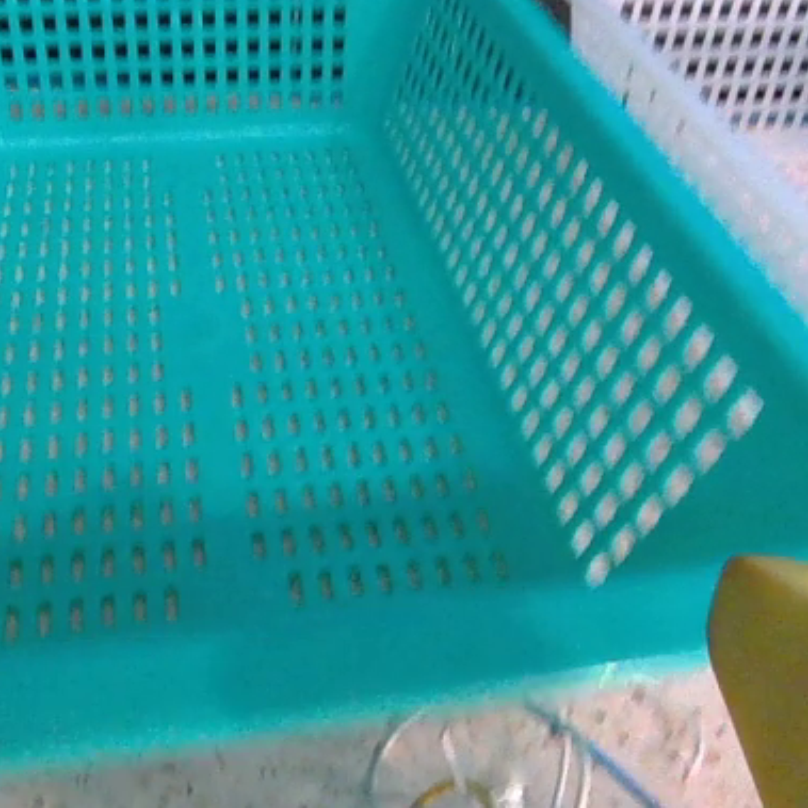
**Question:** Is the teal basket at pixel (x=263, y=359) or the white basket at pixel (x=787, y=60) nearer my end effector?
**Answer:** The teal basket

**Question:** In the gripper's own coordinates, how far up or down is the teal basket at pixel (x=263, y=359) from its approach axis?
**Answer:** 89 mm down

